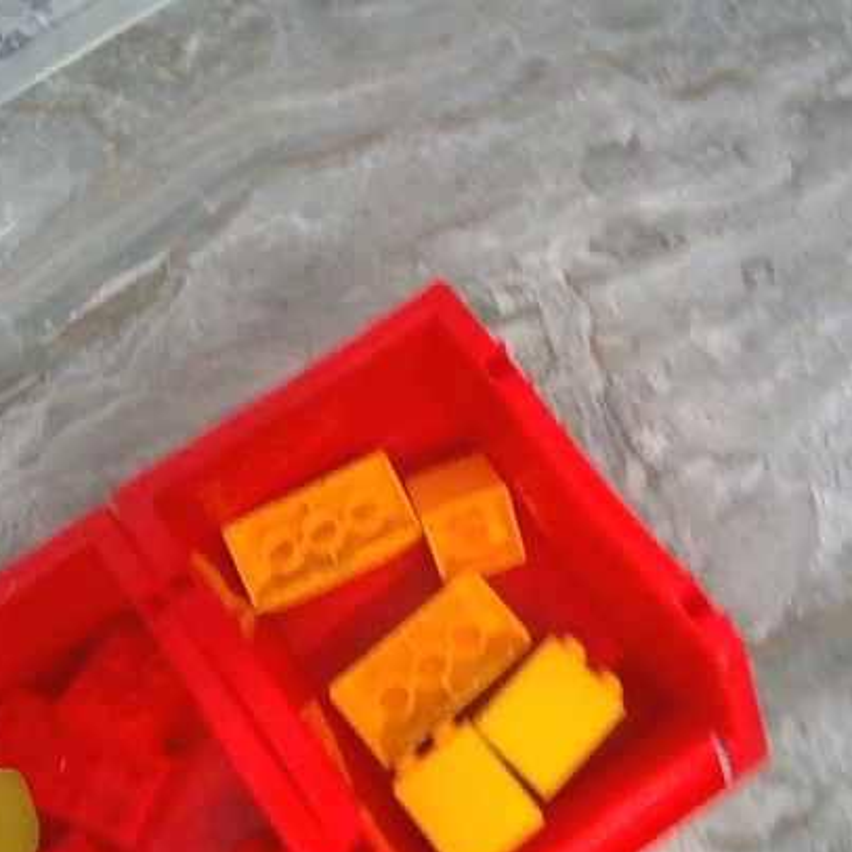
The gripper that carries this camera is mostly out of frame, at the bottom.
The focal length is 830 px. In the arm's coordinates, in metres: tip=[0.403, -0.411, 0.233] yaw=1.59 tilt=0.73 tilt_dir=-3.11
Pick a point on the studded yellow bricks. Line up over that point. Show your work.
Studded yellow bricks: pixel (427, 668)
Going straight down, the gripper lands at: (450, 769)
Gap right in the image ≈ -0.007 m
Gap up in the image ≈ 0.032 m
Image right, in the arm's axes = (cos(yaw), sin(yaw)) = (cos(1.59), sin(1.59)) = (-0.019, 1.000)
Image up, in the arm's axes = (-sin(yaw), cos(yaw)) = (-1.000, -0.019)
Move = gap right * image right + gap up * image up = -0.007 * (-0.019, 1.000) + 0.032 * (-1.000, -0.019) = (-0.032, -0.008) m
Goal = tip + move = (0.403, -0.411) + (-0.032, -0.008) = (0.371, -0.419) m
Length of the move = sqrt((-0.032)^2 + (-0.008)^2) = 0.033 m
Lined up before the move (within 0.02 m)? 0.033 >= 0.02, so no
